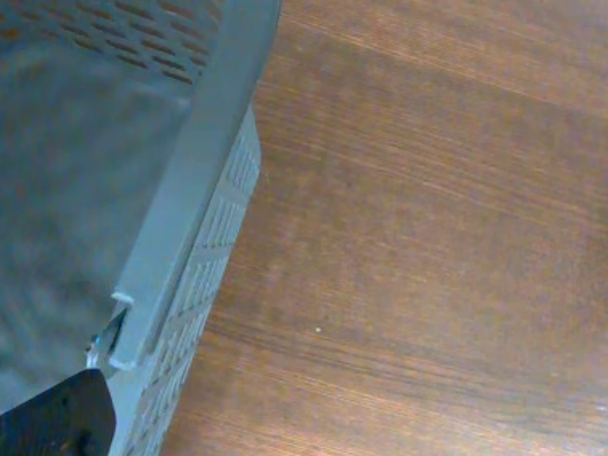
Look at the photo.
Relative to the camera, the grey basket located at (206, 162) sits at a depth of 16.2 cm.
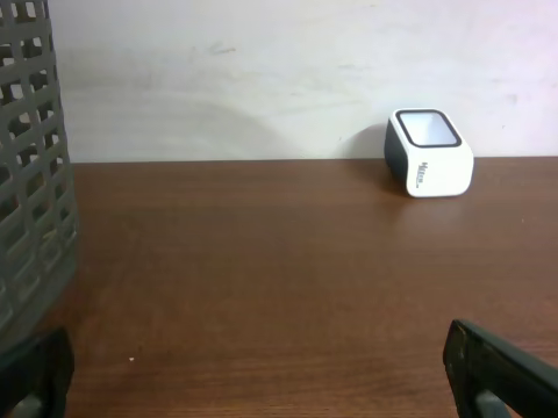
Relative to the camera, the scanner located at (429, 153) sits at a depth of 49.7 cm.
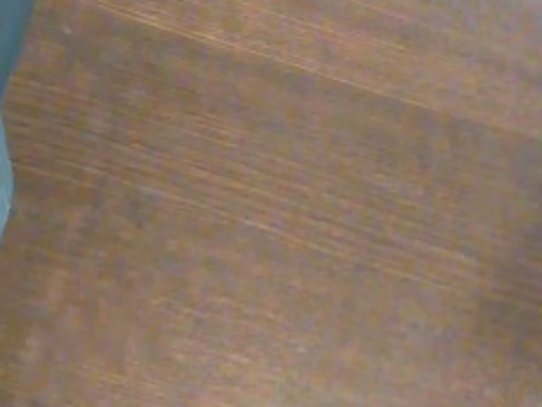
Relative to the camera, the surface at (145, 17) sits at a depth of 45.9 cm.
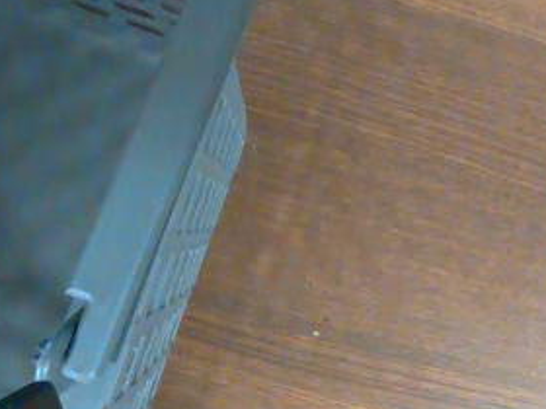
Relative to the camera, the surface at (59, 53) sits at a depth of 45.0 cm.
